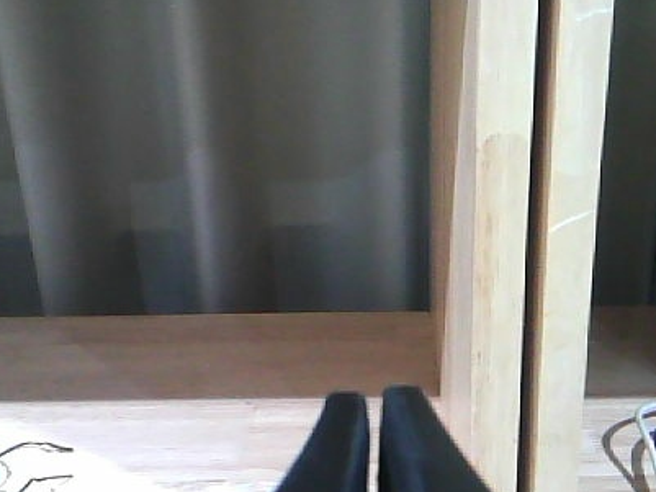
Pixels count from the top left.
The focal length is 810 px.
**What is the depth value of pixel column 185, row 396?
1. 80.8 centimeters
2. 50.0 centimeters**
2

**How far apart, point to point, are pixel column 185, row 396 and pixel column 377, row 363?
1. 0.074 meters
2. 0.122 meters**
2

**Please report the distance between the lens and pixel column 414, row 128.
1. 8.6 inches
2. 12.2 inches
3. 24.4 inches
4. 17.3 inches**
3

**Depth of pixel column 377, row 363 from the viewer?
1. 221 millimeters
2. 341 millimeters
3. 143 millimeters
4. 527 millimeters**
4

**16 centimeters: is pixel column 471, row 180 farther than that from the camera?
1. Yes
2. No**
1

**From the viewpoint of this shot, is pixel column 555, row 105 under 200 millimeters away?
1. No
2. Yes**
1

